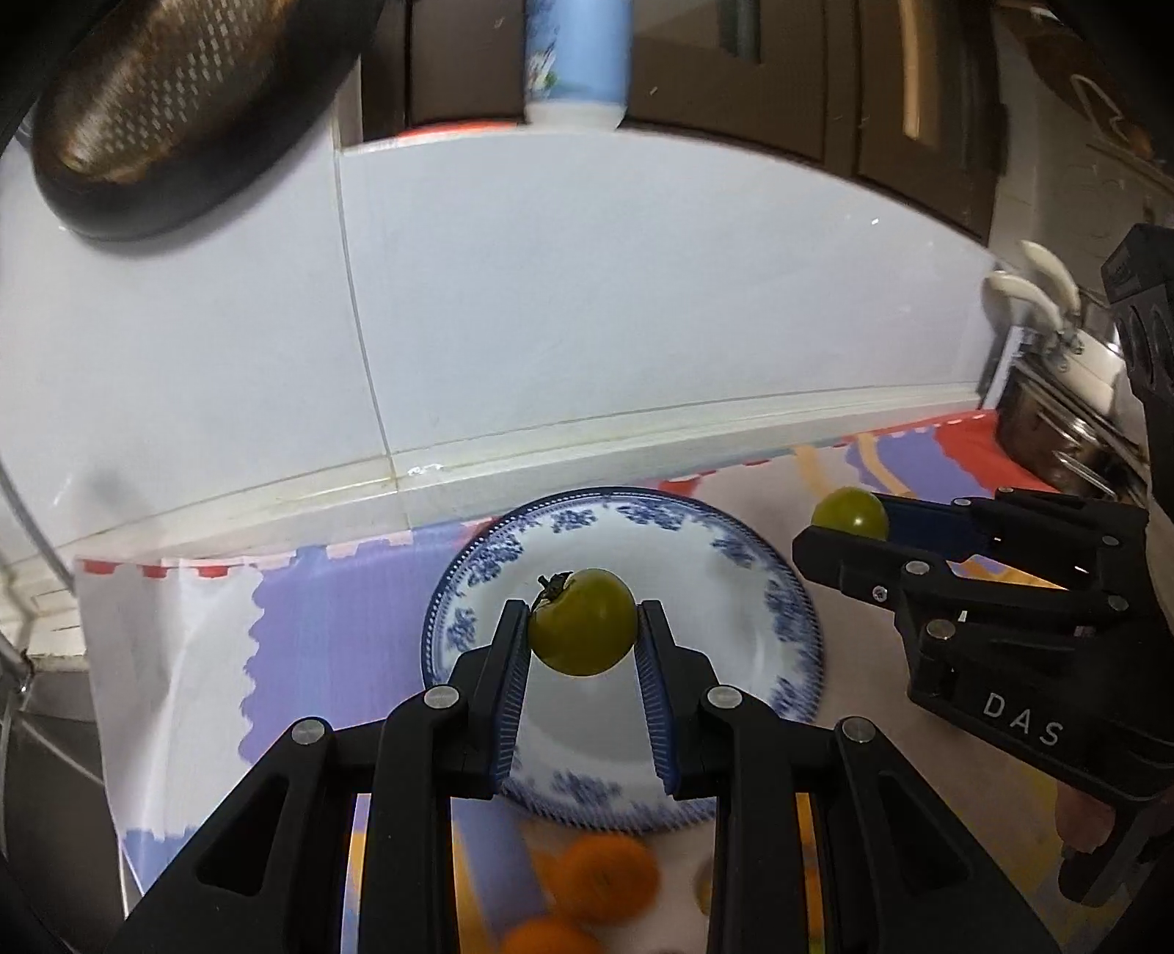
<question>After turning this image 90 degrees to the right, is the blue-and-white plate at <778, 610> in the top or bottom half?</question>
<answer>bottom</answer>
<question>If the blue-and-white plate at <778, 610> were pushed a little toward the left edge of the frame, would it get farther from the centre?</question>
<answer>no</answer>
